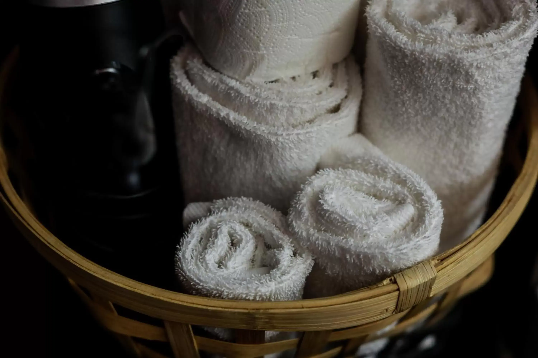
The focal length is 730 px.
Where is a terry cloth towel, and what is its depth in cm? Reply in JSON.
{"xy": [257, 129], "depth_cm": 46.4}
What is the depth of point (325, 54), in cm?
48.3
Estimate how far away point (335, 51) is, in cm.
48.5
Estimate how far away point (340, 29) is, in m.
0.475
